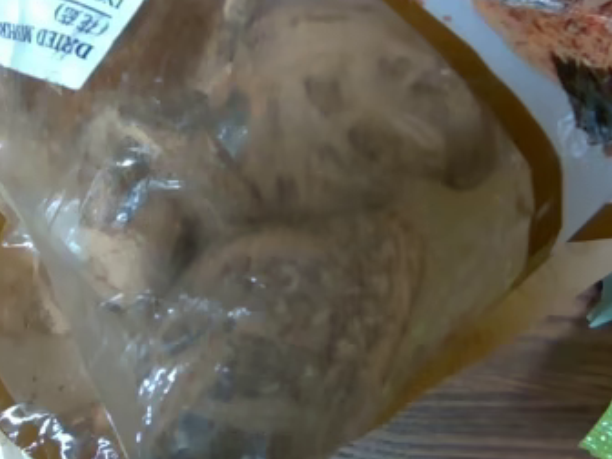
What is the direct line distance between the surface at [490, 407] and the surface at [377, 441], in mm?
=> Straight line: 41 millimeters.
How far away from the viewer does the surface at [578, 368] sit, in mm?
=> 210 millimeters.
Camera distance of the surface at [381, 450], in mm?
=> Approximately 219 millimeters.
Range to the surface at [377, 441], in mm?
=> That's 219 millimeters.
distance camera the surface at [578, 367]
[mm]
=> About 210 millimeters.
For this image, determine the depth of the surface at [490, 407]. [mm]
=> The depth is 214 millimeters.
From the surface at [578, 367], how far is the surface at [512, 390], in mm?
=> About 22 millimeters, straight-line.
